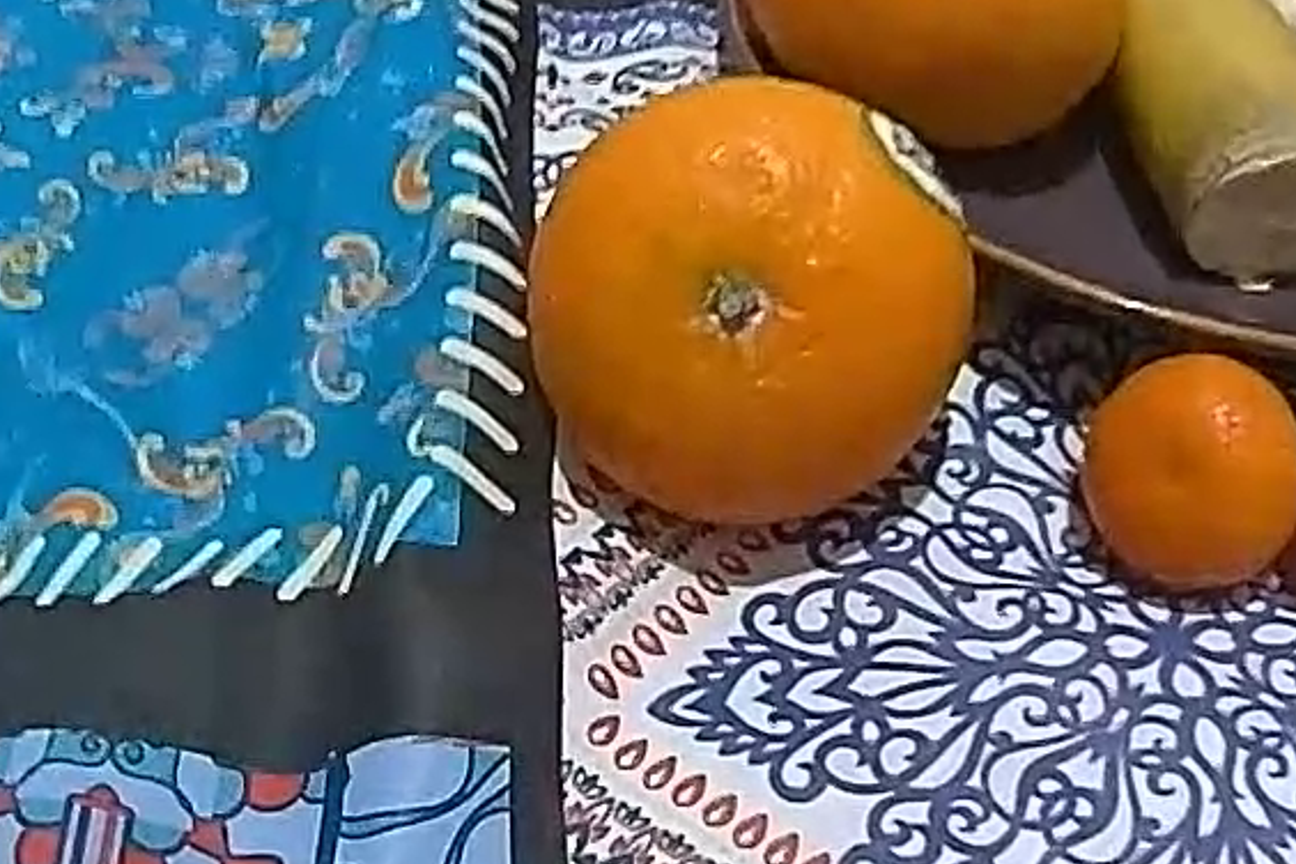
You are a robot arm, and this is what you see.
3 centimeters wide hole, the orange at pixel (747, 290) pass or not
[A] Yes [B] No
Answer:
B
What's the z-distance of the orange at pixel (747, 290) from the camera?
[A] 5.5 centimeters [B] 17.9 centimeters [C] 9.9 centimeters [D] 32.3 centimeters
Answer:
B
